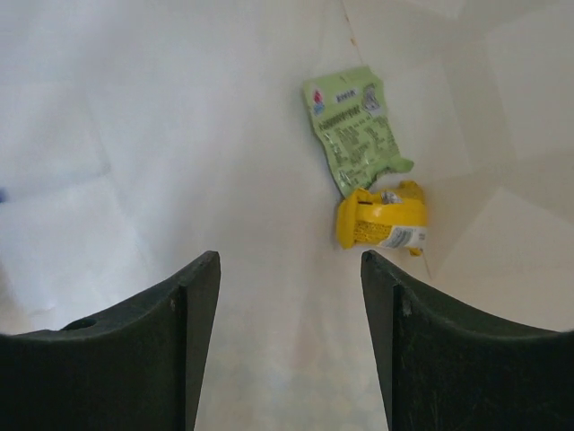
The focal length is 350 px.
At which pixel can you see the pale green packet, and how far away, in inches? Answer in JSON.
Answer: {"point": [354, 135], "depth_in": 10.9}
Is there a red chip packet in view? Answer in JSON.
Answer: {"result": false}
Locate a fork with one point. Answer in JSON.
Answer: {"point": null}
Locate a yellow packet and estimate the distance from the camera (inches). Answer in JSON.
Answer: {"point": [381, 215], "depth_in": 9.8}
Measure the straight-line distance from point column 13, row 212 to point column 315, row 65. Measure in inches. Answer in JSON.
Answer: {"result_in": 8.5}
